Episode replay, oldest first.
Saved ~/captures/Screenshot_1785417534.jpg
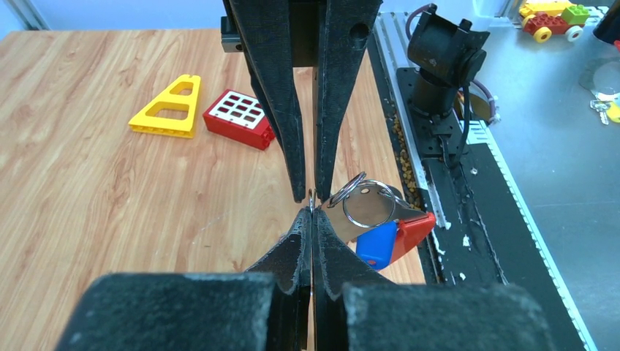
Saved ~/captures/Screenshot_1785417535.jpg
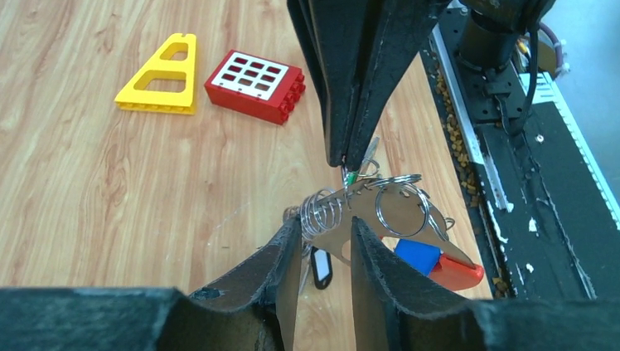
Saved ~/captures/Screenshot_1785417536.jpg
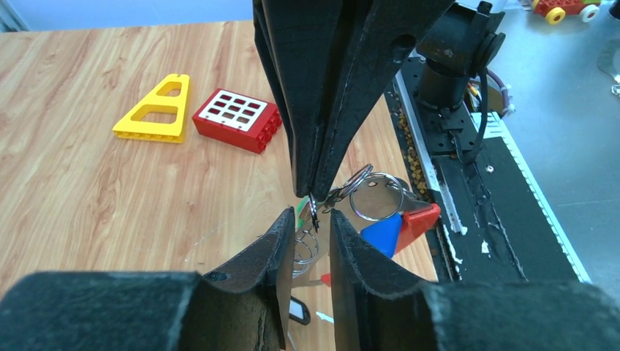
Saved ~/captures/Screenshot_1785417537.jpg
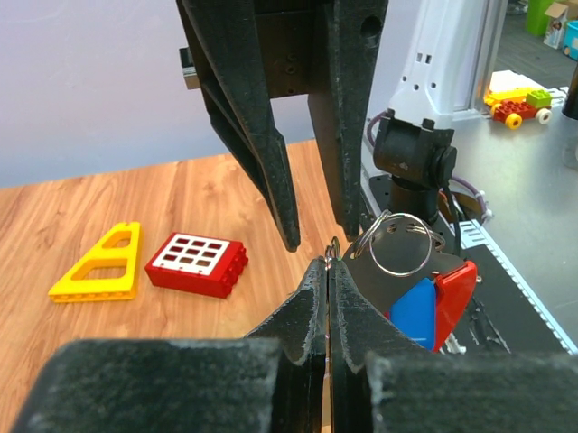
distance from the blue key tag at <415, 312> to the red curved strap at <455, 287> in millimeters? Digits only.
27
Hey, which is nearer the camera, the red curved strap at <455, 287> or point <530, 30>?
red curved strap at <455, 287>
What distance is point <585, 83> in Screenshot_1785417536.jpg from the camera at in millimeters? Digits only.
482
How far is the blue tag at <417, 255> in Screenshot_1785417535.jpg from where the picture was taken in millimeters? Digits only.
192
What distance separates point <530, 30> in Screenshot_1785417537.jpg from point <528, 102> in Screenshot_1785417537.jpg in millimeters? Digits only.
3776
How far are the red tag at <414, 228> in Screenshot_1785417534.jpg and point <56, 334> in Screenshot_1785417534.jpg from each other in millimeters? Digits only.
357
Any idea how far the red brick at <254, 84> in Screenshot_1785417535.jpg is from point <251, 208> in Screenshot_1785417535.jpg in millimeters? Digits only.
144
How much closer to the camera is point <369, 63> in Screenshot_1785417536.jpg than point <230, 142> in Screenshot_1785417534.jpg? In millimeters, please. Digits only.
363
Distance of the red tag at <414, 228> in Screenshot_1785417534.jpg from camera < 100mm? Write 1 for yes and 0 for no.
0
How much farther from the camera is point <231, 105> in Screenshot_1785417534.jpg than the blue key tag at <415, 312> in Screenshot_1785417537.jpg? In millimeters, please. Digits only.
295
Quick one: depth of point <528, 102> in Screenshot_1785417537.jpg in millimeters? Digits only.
689
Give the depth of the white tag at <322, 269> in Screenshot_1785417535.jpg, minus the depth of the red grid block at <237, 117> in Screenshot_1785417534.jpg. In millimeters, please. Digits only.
-117
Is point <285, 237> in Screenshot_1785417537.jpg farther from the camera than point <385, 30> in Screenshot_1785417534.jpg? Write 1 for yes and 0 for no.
0
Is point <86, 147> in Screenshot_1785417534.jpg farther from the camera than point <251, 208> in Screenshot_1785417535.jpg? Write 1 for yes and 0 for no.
1
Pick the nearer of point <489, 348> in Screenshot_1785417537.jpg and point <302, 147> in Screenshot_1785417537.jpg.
point <489, 348> in Screenshot_1785417537.jpg
